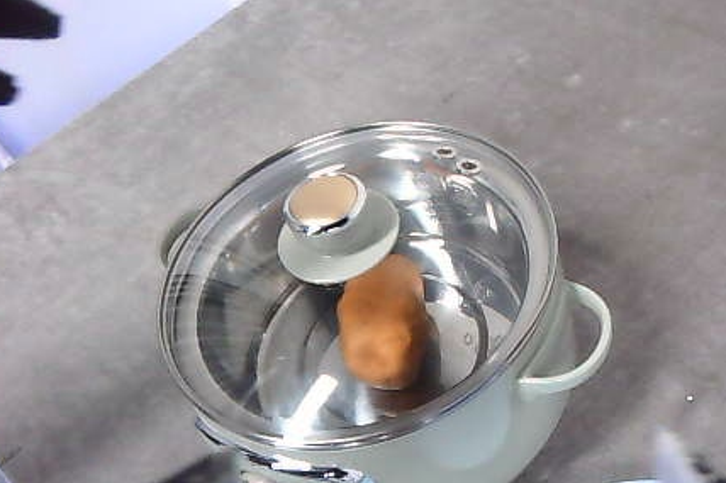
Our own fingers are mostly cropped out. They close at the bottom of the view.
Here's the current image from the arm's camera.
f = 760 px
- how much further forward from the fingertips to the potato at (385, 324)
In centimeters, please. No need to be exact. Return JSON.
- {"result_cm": 32}
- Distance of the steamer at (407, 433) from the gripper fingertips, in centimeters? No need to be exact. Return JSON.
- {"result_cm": 26}
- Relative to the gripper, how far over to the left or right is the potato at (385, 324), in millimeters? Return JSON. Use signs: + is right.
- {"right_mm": -40}
